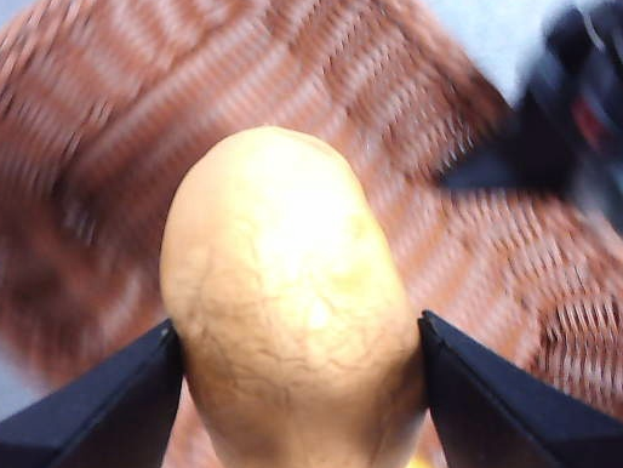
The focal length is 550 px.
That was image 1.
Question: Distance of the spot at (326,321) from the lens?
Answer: Approximately 12.2 cm.

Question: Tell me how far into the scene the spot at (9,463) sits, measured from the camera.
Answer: Approximately 8.5 cm.

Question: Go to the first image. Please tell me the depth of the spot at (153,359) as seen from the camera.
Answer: Approximately 12.7 cm.

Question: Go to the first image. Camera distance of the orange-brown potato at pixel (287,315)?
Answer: Approximately 12.0 cm.

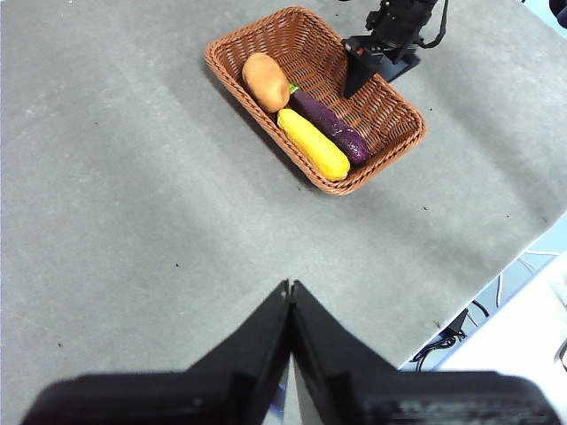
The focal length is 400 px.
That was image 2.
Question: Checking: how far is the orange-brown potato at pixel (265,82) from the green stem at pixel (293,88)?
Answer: Approximately 4.9 cm.

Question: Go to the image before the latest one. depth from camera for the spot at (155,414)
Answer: Approximately 13.2 cm.

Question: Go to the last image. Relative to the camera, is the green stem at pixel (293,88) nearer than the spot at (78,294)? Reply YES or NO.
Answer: NO.

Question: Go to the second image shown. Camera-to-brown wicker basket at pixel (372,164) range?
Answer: Approximately 51.9 cm.

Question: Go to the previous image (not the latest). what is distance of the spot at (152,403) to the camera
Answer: Approximately 12.8 cm.

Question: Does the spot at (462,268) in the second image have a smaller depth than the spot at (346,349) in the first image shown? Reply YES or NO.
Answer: NO.

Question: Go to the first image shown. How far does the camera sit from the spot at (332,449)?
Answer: Approximately 12.9 cm.

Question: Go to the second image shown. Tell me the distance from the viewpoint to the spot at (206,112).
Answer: Approximately 59.8 cm.

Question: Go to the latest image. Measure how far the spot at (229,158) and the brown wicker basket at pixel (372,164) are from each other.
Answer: Approximately 20.0 cm.

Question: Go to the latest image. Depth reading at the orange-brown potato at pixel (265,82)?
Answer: Approximately 56.6 cm.

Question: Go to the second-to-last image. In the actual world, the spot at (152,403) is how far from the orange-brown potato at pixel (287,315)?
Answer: Approximately 3.9 cm.

